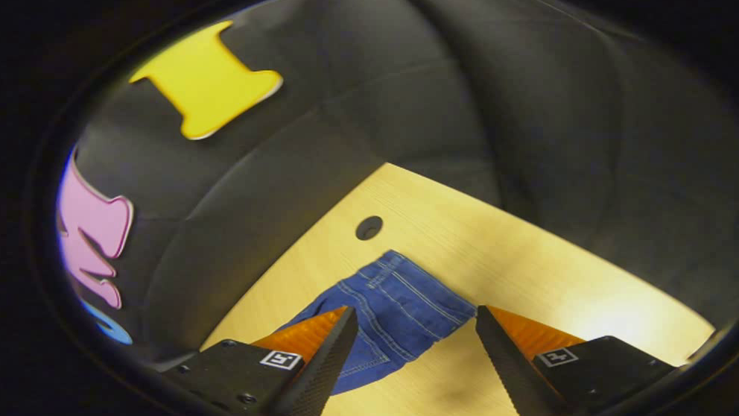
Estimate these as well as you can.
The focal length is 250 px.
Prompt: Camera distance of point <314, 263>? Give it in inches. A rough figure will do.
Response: 15 in

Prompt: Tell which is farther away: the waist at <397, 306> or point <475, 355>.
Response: The waist at <397, 306>

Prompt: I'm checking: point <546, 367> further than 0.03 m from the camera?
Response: Yes

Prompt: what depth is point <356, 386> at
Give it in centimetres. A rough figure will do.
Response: 20 cm

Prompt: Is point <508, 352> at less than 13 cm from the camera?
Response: Yes

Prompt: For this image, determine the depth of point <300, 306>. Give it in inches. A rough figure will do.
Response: 14 in

